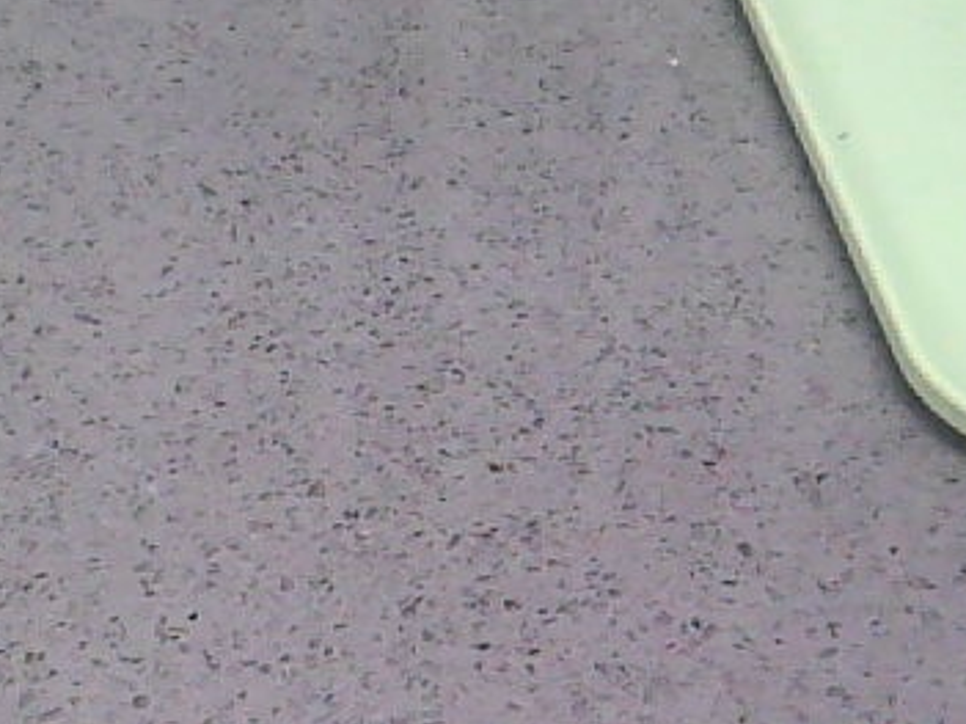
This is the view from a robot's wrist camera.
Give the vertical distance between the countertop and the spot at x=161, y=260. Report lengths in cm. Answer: 0 cm
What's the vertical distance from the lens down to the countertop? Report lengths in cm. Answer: 21 cm
